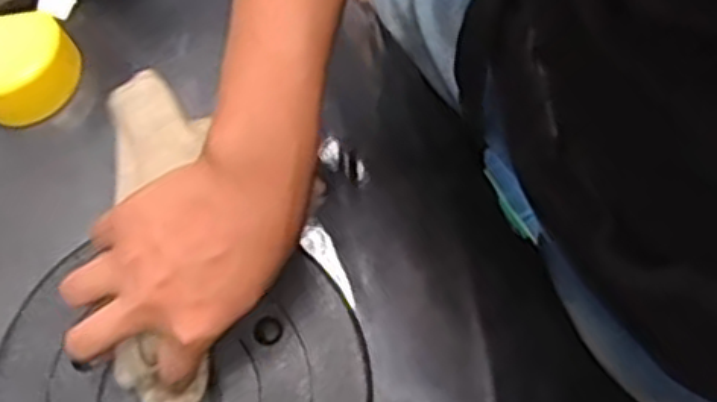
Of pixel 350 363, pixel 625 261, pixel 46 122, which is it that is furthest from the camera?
pixel 46 122

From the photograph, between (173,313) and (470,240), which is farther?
(470,240)

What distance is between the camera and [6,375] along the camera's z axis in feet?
1.596

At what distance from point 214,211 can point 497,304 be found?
0.228m

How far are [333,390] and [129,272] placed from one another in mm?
135

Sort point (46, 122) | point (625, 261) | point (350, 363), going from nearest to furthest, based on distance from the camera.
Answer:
point (625, 261) → point (350, 363) → point (46, 122)

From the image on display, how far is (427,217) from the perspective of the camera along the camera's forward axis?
56.6cm

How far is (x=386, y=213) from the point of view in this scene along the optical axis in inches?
21.89

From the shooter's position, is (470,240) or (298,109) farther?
(470,240)

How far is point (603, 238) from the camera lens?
1.220 feet

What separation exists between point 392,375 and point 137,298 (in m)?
0.170

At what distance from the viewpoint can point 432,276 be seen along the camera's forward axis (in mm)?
545

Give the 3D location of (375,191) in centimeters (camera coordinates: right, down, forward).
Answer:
(1.1, -0.6, 56.0)

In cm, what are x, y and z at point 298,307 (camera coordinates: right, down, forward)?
(-3.1, 5.6, 49.1)

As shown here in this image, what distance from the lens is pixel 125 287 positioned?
40.9 cm

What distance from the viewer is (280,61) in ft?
1.235

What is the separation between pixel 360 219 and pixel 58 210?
0.570 feet

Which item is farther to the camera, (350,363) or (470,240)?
(470,240)

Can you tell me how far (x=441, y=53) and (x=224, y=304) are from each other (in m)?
0.259

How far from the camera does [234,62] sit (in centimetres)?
38.2

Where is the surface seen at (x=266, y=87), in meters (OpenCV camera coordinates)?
(-0.038, -0.048, 0.381)

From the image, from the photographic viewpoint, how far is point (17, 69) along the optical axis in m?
0.530

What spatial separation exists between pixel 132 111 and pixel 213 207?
0.281ft
